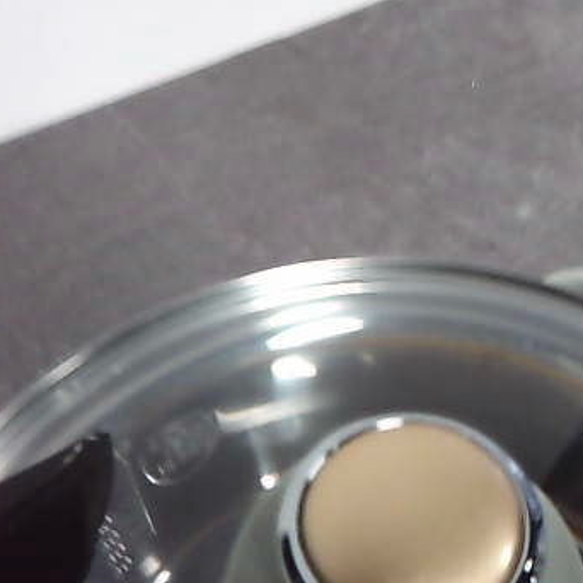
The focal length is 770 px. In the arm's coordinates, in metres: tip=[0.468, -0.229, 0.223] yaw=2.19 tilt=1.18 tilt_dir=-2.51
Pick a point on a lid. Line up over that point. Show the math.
Lid: pixel (220, 389)
Where the gripper would land: (377, 504)
Gap right in the picture ≈ -0.048 m
Gap up in the picture ≈ 0.071 m
Picture right, in the arm's axes = (cos(yaw), sin(yaw)) = (cos(2.19), sin(2.19)) = (-0.580, 0.814)
Picture up, in the arm's axes = (-sin(yaw), cos(yaw)) = (-0.814, -0.580)
Move = gap right × picture right + gap up × picture up = -0.048 × (-0.580, 0.814) + 0.071 × (-0.814, -0.580) = (-0.030, -0.080) m
Target = tip + move = (0.468, -0.229) + (-0.030, -0.080) = (0.438, -0.309) m
Length of the move = √((-0.030)² + (-0.080)²) = 0.085 m
Lined up already (within 0.02 m)? 0.085 ≥ 0.02, so no
